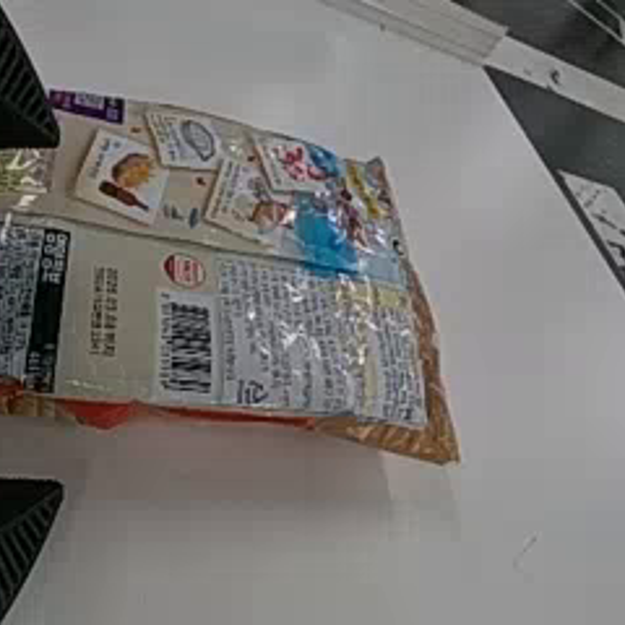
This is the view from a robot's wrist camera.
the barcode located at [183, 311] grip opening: 0.016 meters
